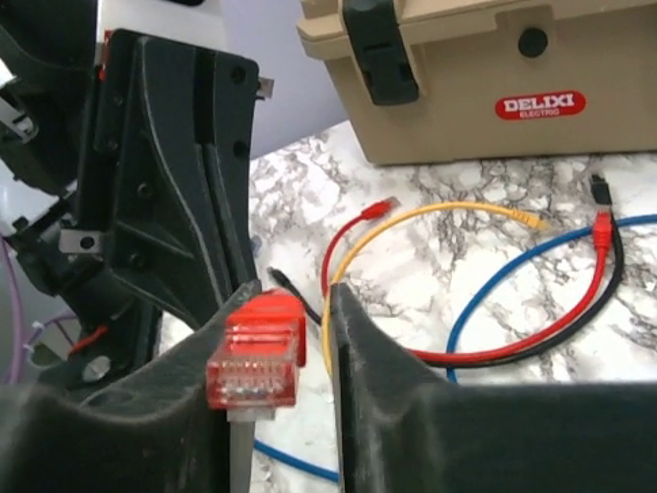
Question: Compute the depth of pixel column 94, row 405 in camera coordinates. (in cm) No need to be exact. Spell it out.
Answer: Seven centimetres.

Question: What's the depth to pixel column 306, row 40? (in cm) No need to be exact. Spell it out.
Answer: Fifty-two centimetres.

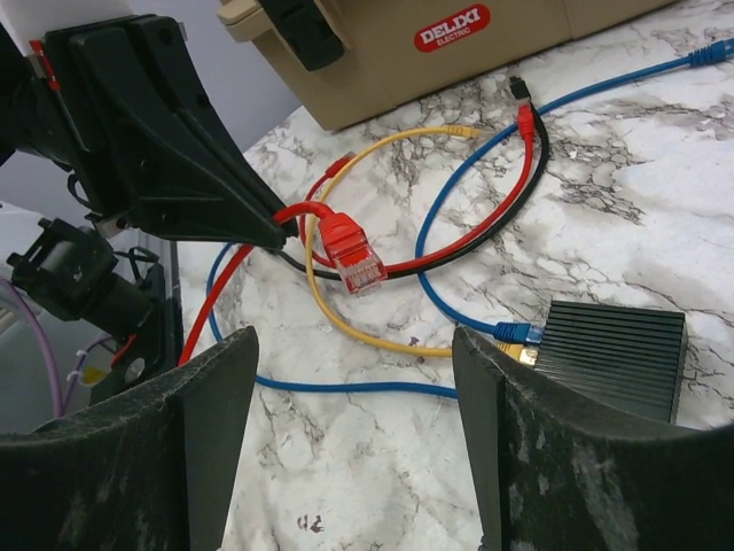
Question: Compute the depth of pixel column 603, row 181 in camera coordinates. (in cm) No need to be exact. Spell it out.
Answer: Thirty-three centimetres.

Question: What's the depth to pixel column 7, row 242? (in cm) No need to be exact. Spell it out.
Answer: Forty-two centimetres.

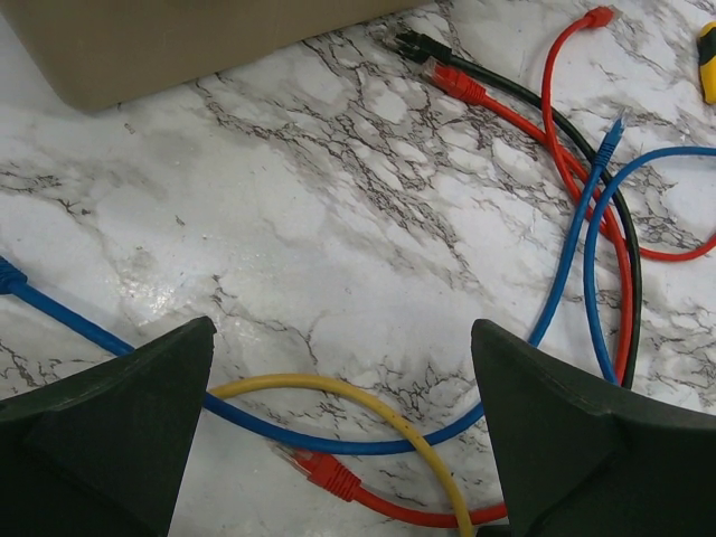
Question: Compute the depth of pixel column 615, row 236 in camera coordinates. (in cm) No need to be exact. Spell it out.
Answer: Twenty-eight centimetres.

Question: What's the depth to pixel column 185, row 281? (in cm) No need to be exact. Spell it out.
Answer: Twenty-one centimetres.

